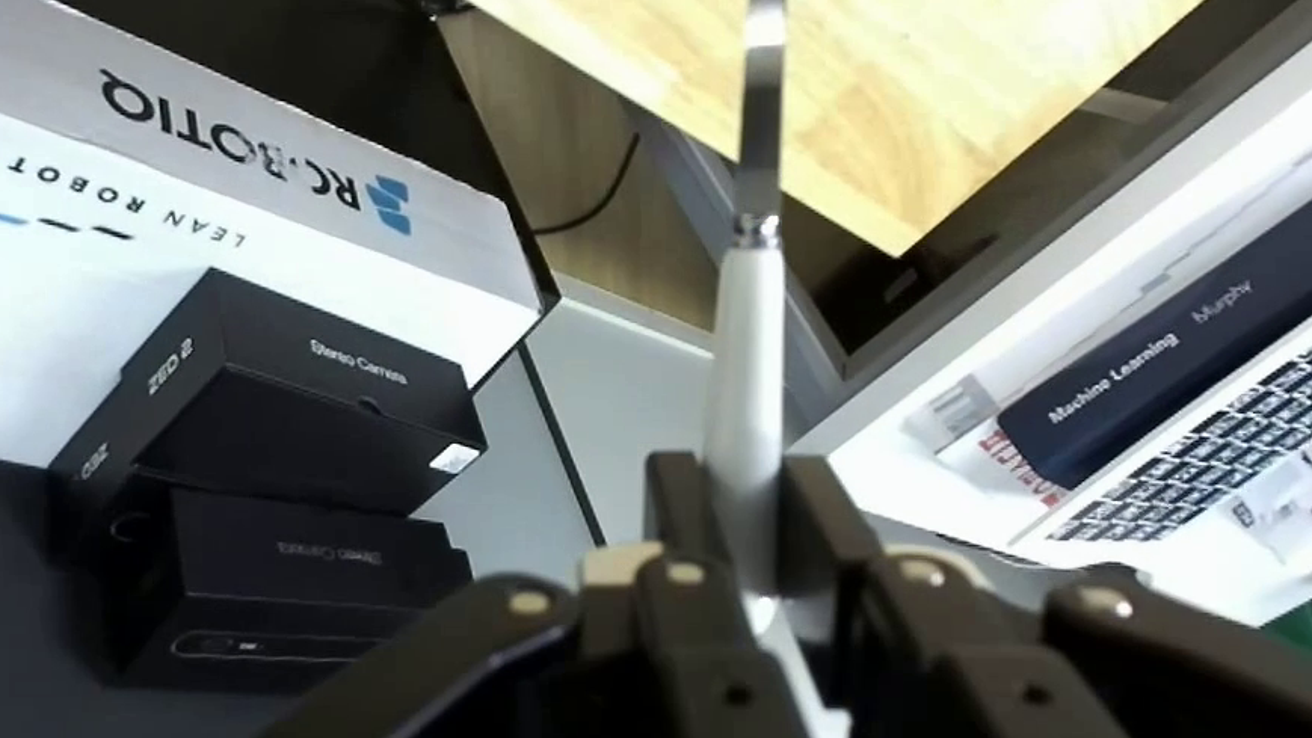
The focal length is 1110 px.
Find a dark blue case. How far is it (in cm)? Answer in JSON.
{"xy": [1074, 423], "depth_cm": 60.6}
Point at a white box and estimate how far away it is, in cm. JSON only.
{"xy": [27, 166], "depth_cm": 54.6}
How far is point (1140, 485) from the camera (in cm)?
63.2
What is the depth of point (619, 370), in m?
1.543
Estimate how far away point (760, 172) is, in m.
0.157
